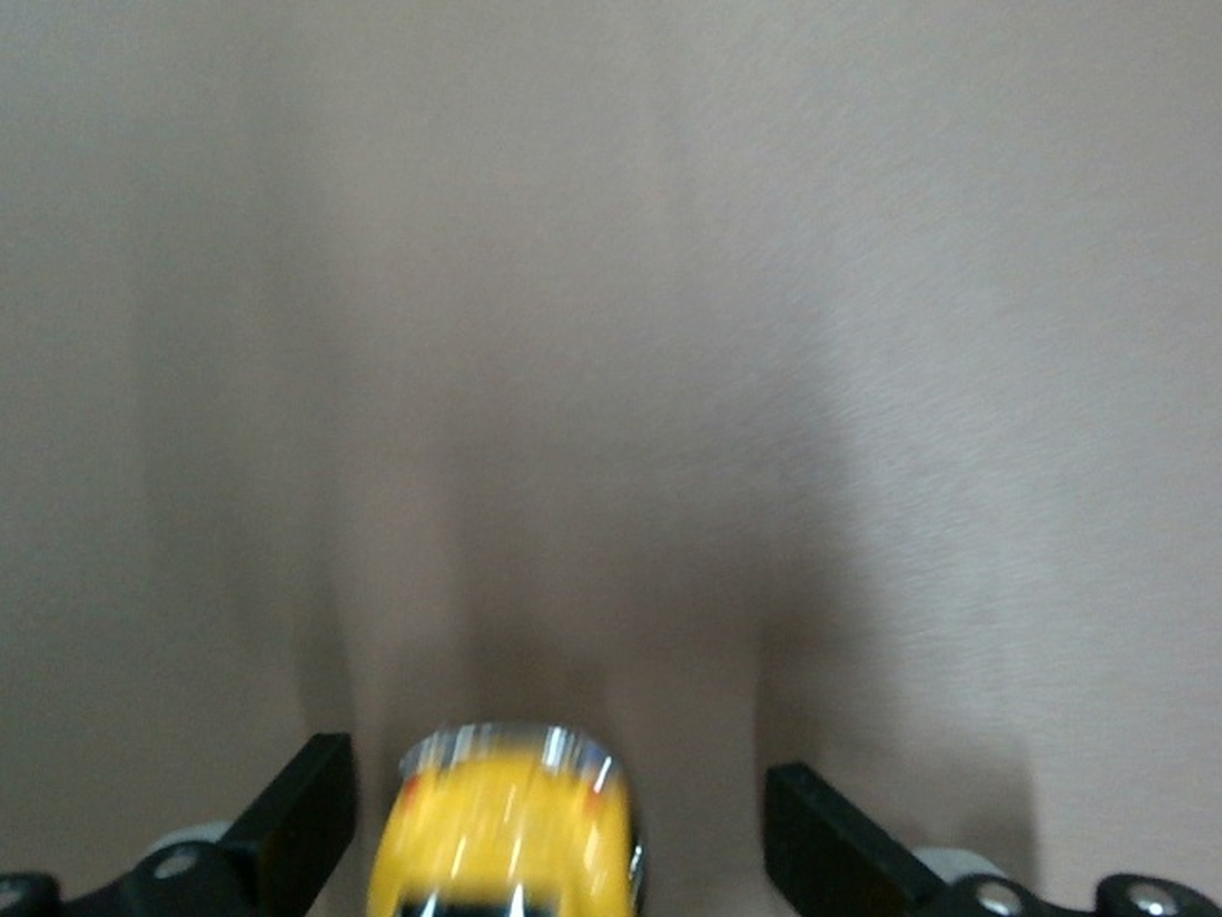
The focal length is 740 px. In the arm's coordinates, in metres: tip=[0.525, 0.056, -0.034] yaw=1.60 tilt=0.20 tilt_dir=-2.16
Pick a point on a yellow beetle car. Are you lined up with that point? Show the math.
Yellow beetle car: pixel (510, 816)
Spot straight below the gripper: (570, 746)
Offset right in the image ≈ 0.001 m
Offset up in the image ≈ 0.006 m (as if seen from straight overhead; perspective puts the point's pixel below the landing spot)
Image right, in the arm's axes = (cos(yaw), sin(yaw)) = (cos(1.60), sin(1.60)) = (-0.029, 1.000)
Image up, in the arm's axes = (-sin(yaw), cos(yaw)) = (-1.000, -0.029)
Move = offset right × image right + offset up × image up = 0.001 × (-0.029, 1.000) + 0.006 × (-1.000, -0.029) = (-0.006, 0.001) m
Goal = tip + move = (0.525, 0.056) + (-0.006, 0.001) = (0.519, 0.057) m
Length of the move = √((-0.006)² + 0.001²) = 0.006 m
Lined up (within 0.02 m)? 0.006 < 0.02, so yes
